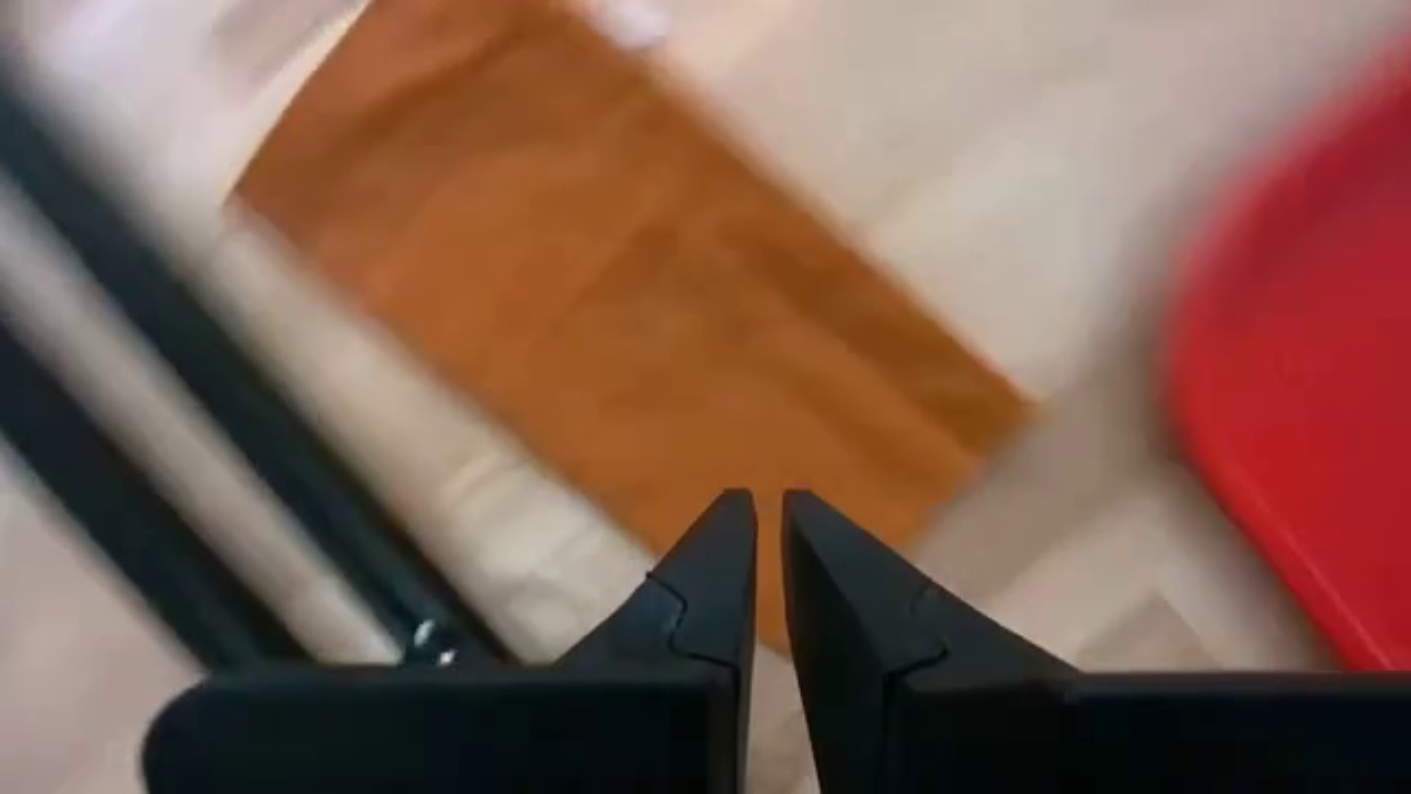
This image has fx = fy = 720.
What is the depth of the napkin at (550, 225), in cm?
22.0
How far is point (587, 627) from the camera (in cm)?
23.7
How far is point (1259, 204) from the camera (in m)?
0.211
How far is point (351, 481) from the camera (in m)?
0.233
